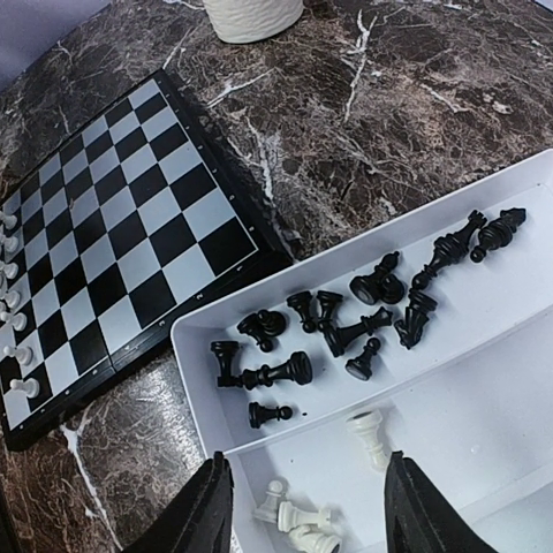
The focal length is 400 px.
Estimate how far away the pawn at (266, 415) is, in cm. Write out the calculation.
Physical size ≈ 2.4 cm
Opposite edges: (249, 415), (292, 415)
Size in the image = 292 - 249 = 43 px
Depth = focal length × physical size / size in the image = 400 × 2.4 / 43 = 22.3 cm
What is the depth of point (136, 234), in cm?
27.8
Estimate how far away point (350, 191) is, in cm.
26.7
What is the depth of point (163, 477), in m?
0.22
